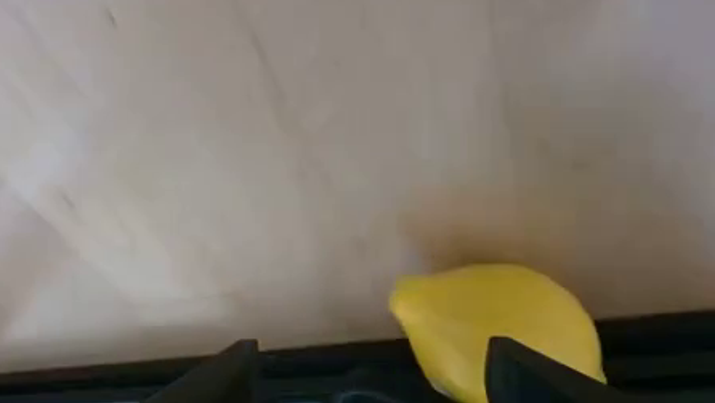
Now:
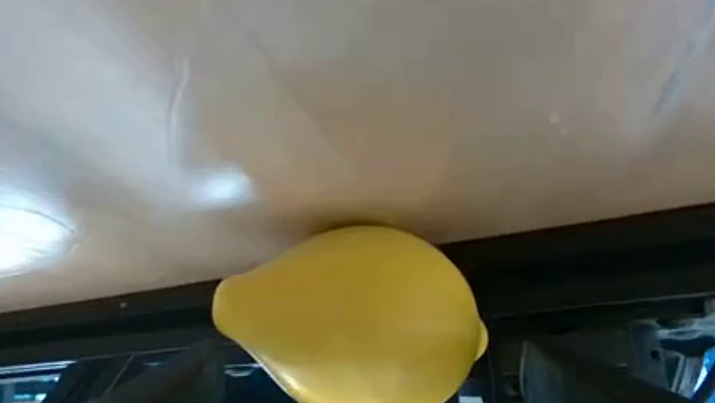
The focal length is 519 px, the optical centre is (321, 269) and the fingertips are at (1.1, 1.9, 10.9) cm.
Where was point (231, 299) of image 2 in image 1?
[407, 293]
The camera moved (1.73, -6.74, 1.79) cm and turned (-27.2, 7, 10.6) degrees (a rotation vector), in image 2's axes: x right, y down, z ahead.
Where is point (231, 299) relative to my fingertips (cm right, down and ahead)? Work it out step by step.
Match in image 1: (407, 293)
Lens distortion: small
Without the rotation = (407, 293) rotated by (27.2, -7, -10.6) degrees = (326, 22)
Shift in y = 22 - 299 = -277 px
Pixels from centre = 22 - 269 = -247 px
Depth = (focal length × move down - pixels from centre × move ahead) / shift = (519 × (-6.74) - (-247) × 1.79) / (-277) = (-3498.06 - (-442.13)) / (-277) = -3055.93 / (-277) = 11.0 cm
Right of the camera = (x - centre x) × depth / focal length = (231 - 321) × 11.0 / 519 = -1.9 cm
Down from the camera = (y - centre y) × depth / focal length = (299 - 269) × 11.0 / 519 = 0.6 cm
Offset = (right, down, depth) - fingertips = (-1.9, 0.6, 11.0) - (1.1, 1.9, 10.9) = (-3.0, -1.3, 0.1) cm
Between the fingers? maybe
